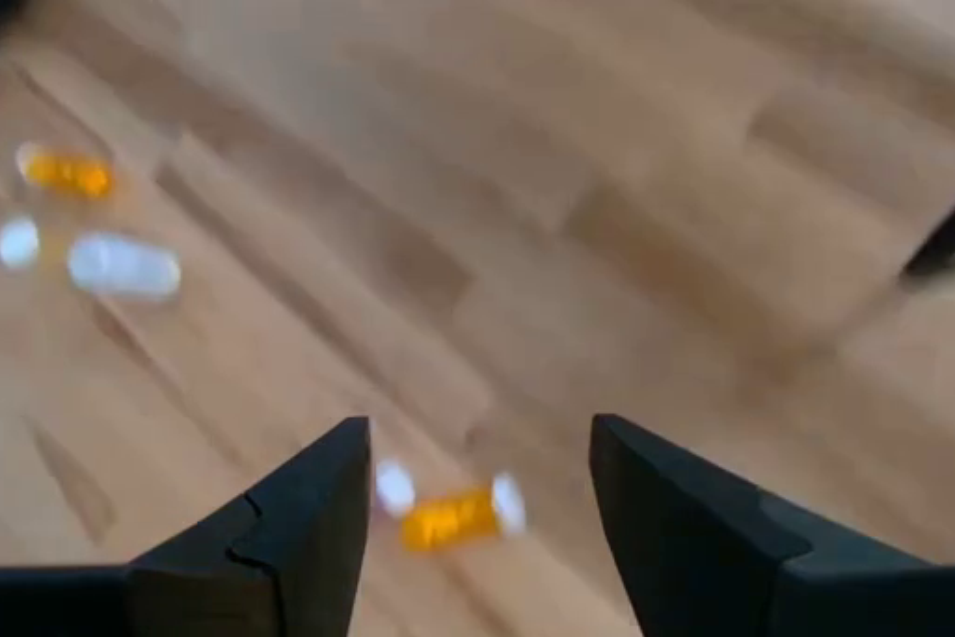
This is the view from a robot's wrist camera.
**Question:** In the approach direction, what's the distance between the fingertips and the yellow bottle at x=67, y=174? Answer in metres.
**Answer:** 0.336

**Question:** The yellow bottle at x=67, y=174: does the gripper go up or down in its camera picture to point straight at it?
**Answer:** up

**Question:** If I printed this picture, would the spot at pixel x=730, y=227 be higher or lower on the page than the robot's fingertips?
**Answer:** higher

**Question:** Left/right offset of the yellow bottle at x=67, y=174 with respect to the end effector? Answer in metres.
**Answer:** 0.268 left

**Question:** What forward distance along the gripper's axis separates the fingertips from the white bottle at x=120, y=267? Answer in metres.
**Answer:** 0.251

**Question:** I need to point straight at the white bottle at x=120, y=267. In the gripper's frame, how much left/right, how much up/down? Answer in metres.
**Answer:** 0.196 left, 0.032 down

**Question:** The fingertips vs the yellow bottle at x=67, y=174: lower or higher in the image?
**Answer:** lower

